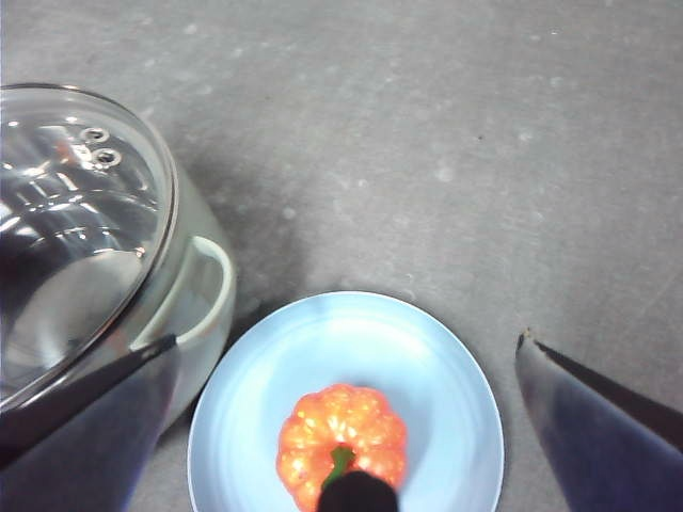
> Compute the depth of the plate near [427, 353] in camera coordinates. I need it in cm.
34.8
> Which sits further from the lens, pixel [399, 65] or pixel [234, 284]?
pixel [399, 65]
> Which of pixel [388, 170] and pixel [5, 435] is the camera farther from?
pixel [388, 170]
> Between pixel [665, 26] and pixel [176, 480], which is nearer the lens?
pixel [176, 480]
